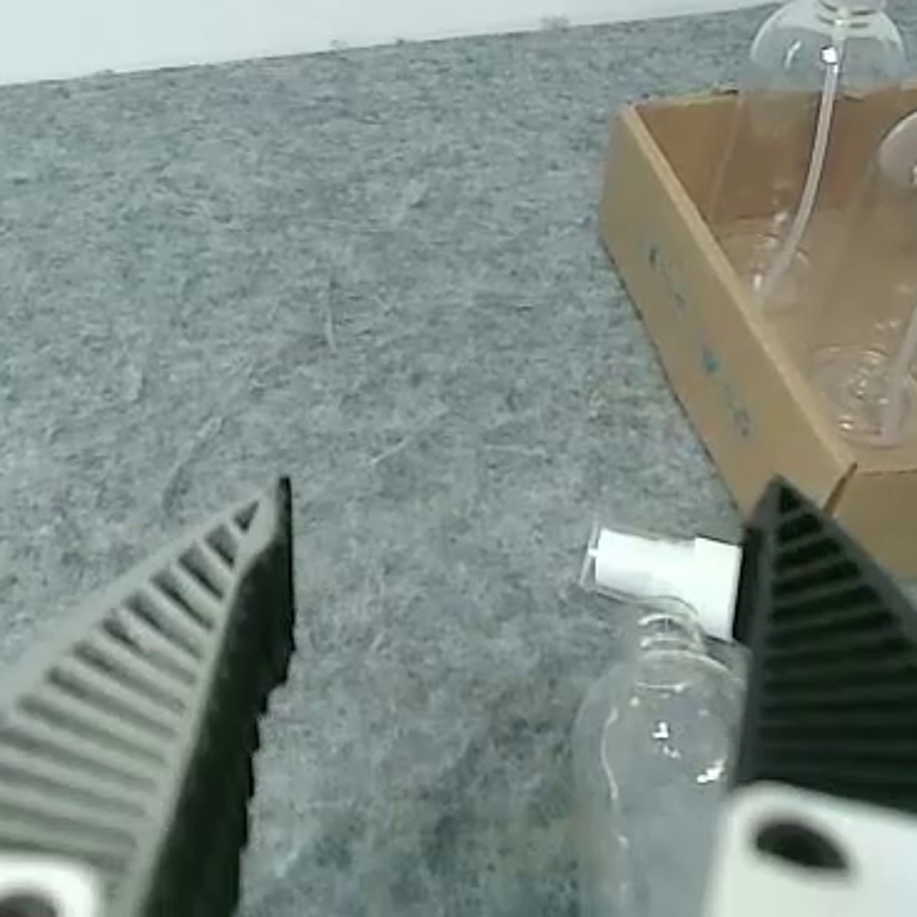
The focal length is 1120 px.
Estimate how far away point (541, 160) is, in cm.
36.8
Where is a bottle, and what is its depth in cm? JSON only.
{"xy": [826, 56], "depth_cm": 28.5}
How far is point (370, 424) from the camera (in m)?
0.289
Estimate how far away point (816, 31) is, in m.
0.284
